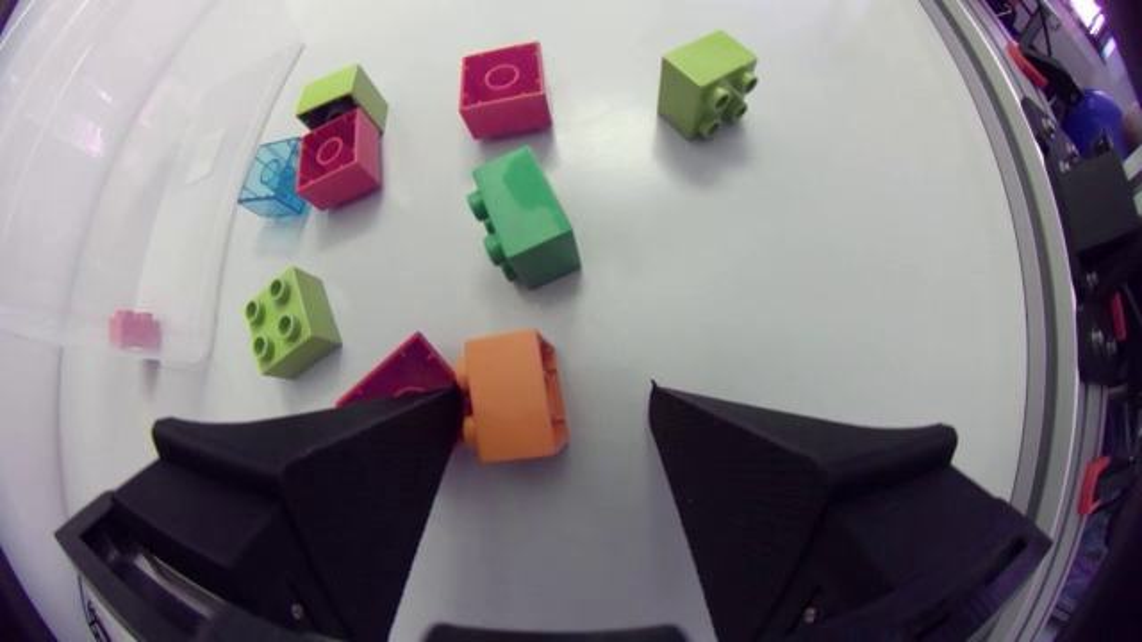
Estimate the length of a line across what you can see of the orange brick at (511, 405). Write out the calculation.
Real size ≈ 3.0 cm
Edge pixels: (502, 334), (518, 461)
Size in pixels = sqrt((518 - 502)^2 + (461 - 334)^2) = 128 px
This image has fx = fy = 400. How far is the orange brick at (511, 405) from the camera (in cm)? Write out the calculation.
Distance = focal length * real size / size in pixels = 400 * 3.0 / 128 = 9.4 cm
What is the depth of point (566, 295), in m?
0.13
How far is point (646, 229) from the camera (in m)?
0.14
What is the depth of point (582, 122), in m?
0.15
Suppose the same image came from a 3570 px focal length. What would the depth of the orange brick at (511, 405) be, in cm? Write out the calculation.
Distance = focal length * real size / size in pixels = 3570 * 3.0 / 128 = 83.7 cm
